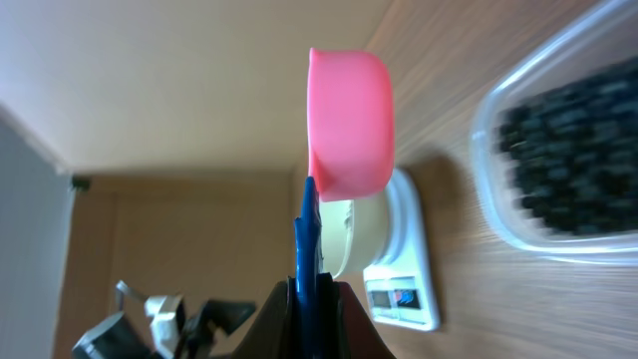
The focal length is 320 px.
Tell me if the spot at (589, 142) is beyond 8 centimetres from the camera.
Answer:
Yes
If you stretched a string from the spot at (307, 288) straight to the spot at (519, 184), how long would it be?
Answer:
19 centimetres
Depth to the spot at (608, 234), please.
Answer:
17 centimetres
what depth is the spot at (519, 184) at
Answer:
21 centimetres
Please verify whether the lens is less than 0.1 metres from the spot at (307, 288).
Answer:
Yes
